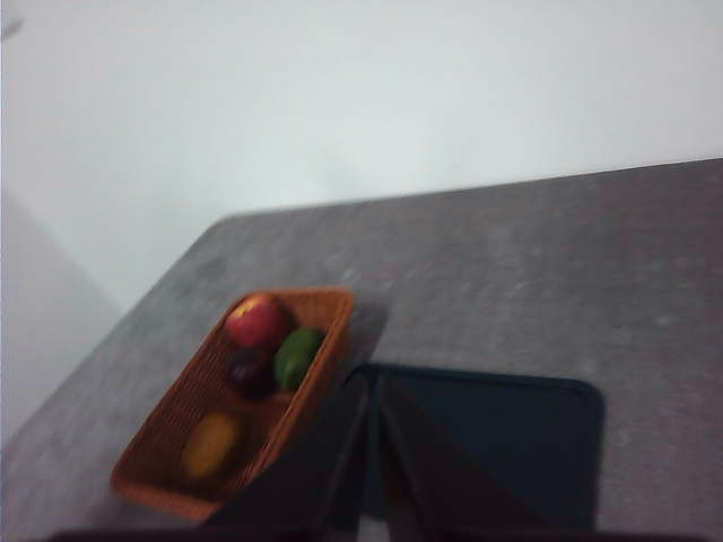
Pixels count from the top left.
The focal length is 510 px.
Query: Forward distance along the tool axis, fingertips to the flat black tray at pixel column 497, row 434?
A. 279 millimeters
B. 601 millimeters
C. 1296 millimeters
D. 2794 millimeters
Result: A.
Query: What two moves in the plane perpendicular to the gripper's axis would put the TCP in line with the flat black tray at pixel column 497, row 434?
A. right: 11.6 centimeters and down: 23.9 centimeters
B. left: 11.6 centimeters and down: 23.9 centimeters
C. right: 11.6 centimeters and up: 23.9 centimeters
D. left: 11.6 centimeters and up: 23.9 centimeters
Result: A.
